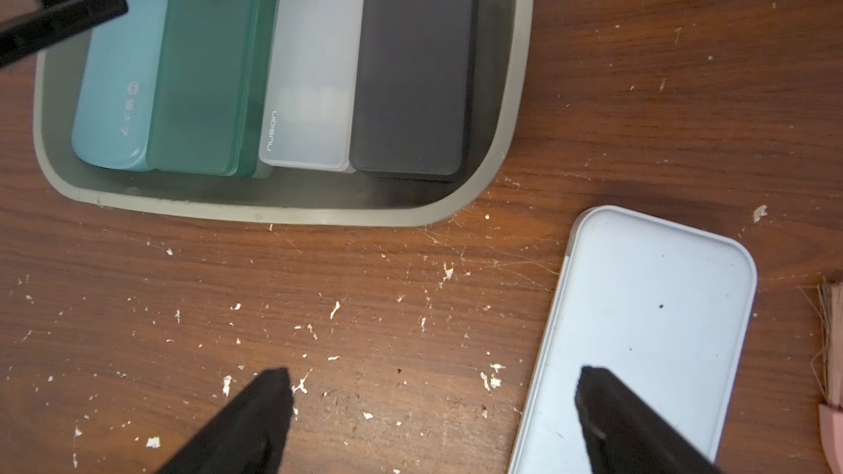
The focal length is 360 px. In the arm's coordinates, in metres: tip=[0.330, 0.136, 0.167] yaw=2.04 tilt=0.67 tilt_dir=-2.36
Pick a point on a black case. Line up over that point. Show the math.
Black case: pixel (419, 27)
Going straight down, the gripper lands at: (469, 308)
Offset right in the image ≈ -0.023 m
Offset up in the image ≈ 0.161 m
Image right, in the arm's axes = (cos(yaw), sin(yaw)) = (cos(2.04), sin(2.04)) = (-0.452, 0.892)
Image up, in the arm's axes = (-sin(yaw), cos(yaw)) = (-0.892, -0.452)
Move = offset right × image right + offset up × image up = -0.023 × (-0.452, 0.892) + 0.161 × (-0.892, -0.452) = (-0.133, -0.093) m
Goal = tip + move = (0.330, 0.136) + (-0.133, -0.093) = (0.197, 0.043) m
Length of the move = √((-0.133)² + (-0.093)²) = 0.162 m
Already lined up (within 0.02 m)? 0.162 ≥ 0.02, so no
